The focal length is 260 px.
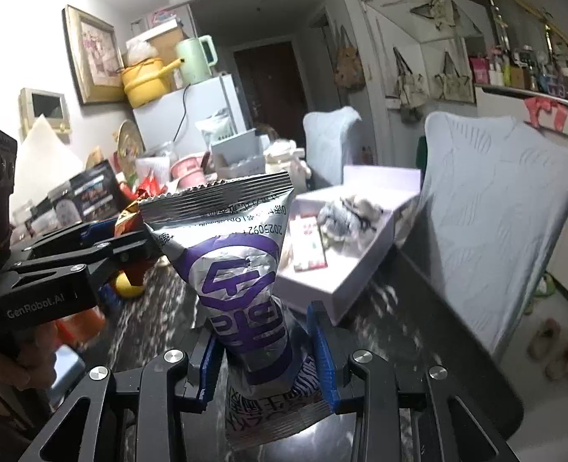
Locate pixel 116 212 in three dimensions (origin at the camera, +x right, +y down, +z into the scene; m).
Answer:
(-0.399, -0.046, 0.524)

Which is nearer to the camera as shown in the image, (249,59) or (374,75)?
(374,75)

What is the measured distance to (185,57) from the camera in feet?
3.152

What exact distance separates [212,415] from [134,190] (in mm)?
734

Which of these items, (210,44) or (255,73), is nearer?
(210,44)

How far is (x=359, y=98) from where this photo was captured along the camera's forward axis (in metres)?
2.130

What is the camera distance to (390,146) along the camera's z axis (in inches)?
78.94

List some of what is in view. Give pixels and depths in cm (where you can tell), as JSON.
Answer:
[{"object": "lavender box", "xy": [357, 262]}, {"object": "crinkled silver-purple foil pouch", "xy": [239, 270], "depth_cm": 8.6}]

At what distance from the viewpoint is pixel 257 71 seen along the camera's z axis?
133.62 inches

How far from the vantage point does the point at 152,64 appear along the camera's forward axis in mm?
903

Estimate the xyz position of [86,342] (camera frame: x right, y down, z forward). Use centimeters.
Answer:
(-36.0, 20.5, 34.0)

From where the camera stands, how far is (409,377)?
0.226 ft

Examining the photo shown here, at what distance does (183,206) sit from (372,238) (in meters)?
0.339

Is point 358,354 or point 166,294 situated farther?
point 166,294

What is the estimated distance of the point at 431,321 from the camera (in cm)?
28.0

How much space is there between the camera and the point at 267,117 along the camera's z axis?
3739 mm

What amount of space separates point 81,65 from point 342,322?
3.796 ft

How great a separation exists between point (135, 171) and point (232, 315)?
2.985 ft
